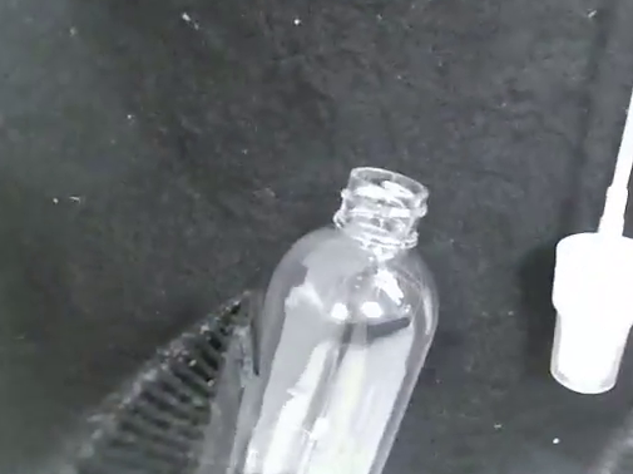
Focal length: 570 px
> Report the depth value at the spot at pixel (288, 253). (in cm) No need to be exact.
15 centimetres
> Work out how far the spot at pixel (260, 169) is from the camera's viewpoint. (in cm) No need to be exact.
15 centimetres
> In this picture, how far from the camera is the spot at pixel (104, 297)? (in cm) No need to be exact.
16 centimetres
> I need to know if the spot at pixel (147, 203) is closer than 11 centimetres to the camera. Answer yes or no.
no
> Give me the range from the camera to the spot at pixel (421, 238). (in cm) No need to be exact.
15 centimetres
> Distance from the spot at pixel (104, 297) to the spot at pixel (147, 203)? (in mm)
31 millimetres
